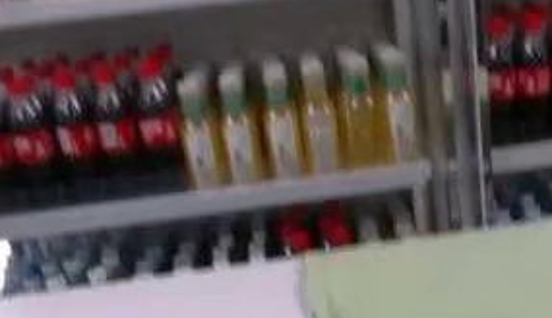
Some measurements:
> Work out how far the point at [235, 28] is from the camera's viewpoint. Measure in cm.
Around 101.8 cm.
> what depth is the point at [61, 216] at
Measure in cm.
Its depth is about 80.9 cm.
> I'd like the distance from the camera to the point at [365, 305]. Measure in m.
Approximately 0.451 m.
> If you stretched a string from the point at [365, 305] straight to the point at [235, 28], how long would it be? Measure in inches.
Best guess: 25.8 in.
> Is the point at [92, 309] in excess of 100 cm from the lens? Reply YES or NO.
NO
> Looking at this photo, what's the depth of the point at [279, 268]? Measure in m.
The depth is 0.522 m.
